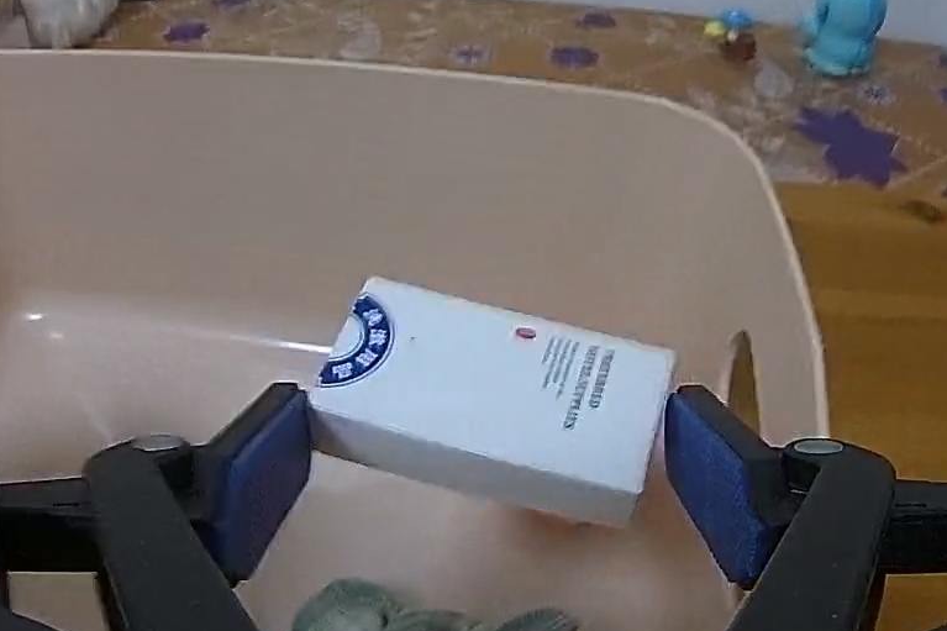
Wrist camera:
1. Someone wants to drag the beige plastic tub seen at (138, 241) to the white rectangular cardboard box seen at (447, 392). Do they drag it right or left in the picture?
right
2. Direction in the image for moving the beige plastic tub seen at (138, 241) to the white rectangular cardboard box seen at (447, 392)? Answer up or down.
down
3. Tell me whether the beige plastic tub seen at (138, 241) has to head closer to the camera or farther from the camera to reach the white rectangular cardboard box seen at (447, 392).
closer
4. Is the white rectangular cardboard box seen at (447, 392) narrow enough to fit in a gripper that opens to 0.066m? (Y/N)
Y
